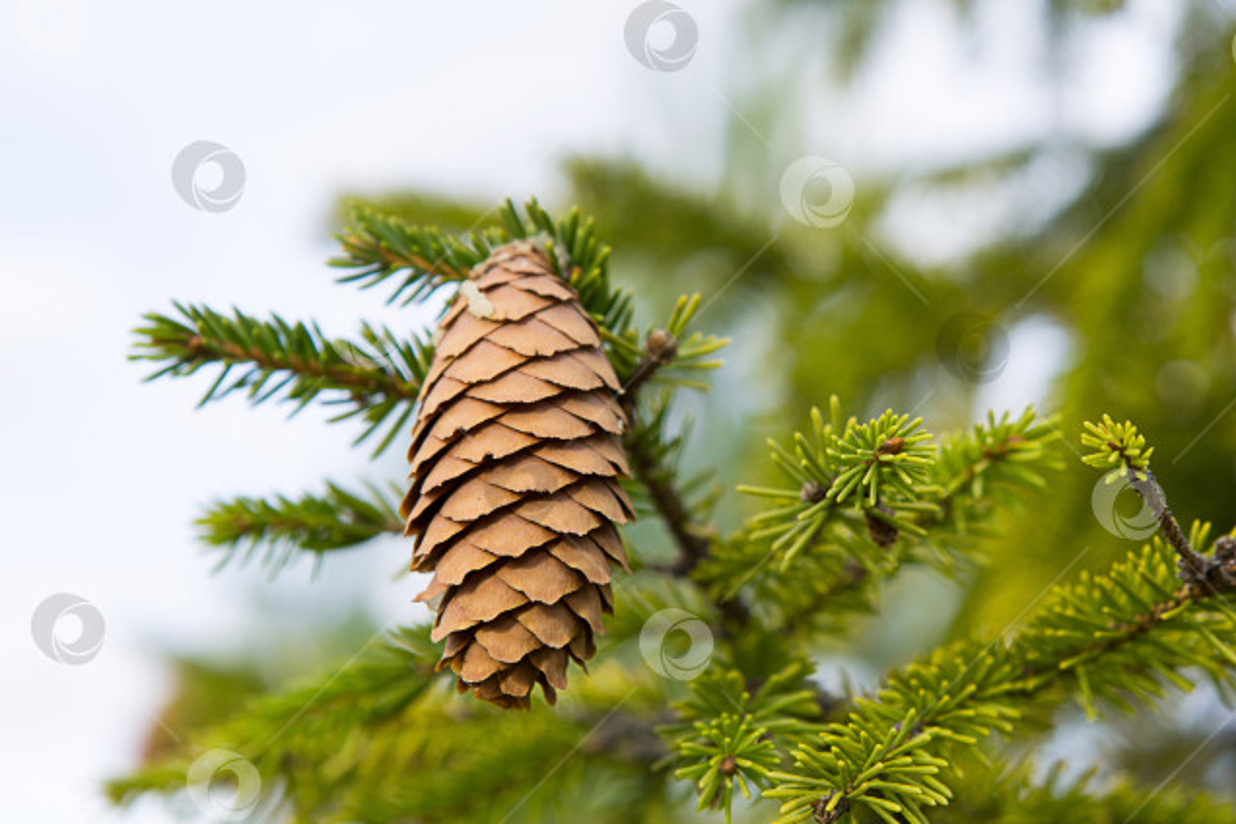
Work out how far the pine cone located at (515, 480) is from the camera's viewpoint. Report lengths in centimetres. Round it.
21cm

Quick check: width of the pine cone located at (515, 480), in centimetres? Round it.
3cm

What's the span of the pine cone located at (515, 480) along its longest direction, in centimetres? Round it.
7cm

